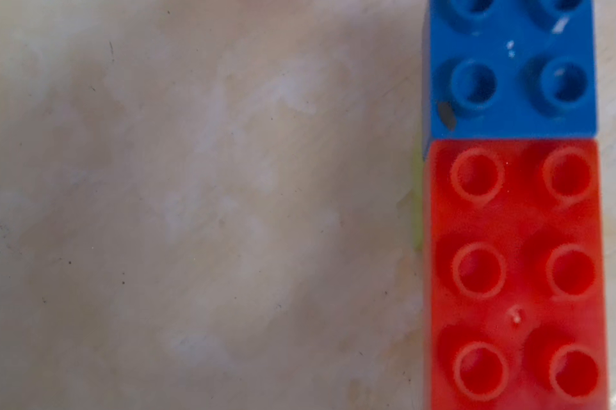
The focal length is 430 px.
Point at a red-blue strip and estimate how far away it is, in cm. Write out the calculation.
Location: (517, 273)
Endpoints: (425, 248), (602, 241)
Apparent size = sqrt((602 - 425)^2 + (248 - 241)^2) = 177 px
Actual size: about 3.1 cm
Depth = focal length * actual size / apparent size = 430 * 3.1 / 177 = 7.5 cm
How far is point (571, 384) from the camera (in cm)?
7.6
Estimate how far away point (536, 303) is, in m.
0.08
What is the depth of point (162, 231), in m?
0.14
